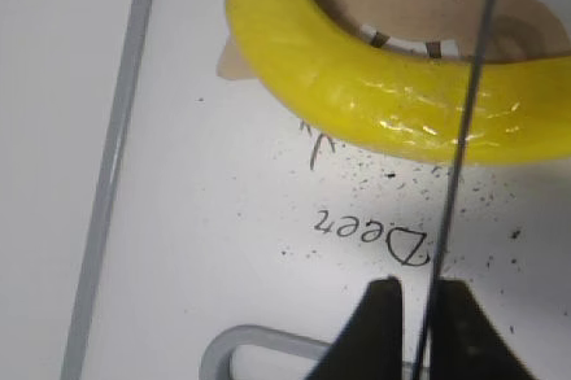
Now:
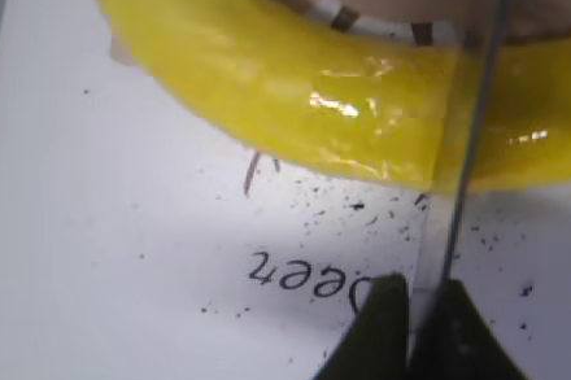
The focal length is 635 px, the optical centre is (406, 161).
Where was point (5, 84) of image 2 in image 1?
[146, 95]
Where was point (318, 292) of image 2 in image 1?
[364, 238]
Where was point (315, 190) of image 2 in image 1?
[360, 164]
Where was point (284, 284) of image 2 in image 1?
[340, 233]
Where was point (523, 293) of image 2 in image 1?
[513, 236]
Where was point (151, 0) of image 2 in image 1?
[249, 34]
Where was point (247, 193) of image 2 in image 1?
[312, 168]
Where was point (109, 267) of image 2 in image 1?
[217, 222]
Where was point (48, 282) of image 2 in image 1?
[175, 233]
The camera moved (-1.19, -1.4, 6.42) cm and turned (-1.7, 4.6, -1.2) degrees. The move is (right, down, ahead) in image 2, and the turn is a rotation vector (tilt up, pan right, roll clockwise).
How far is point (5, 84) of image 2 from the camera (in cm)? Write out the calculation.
Same point in image 1: (146, 95)
Lens distortion: small
Without the rotation = (146, 95) rotated by (1.7, -4.6, 1.2) degrees = (85, 67)
Shift in x = 85 - 5 = 80 px
Pixels from centre = 85 - 406 = -321 px
Depth = (focal length · move right - pixels from centre · move ahead) / shift = (635 · (-1.19) - (-321) · 6.42) / 80 = (-755.65 - (-2060.82)) / 80 = 1305.17 / 80 = 16.3 cm
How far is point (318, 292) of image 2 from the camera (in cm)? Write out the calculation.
Same point in image 1: (364, 238)
Lens distortion: small
Without the rotation = (364, 238) rotated by (1.7, -4.6, 1.2) degrees = (311, 218)
Shift in y = 218 - 292 = -74 px
Pixels from centre = 218 - 161 = 57 px
Depth = (focal length · move down - pixels from centre · move ahead) / shift = (635 · (-1.4) - 57 · 6.42) / (-74) = (-889 - 365.94) / (-74) = -1254.94 / (-74) = 17.0 cm
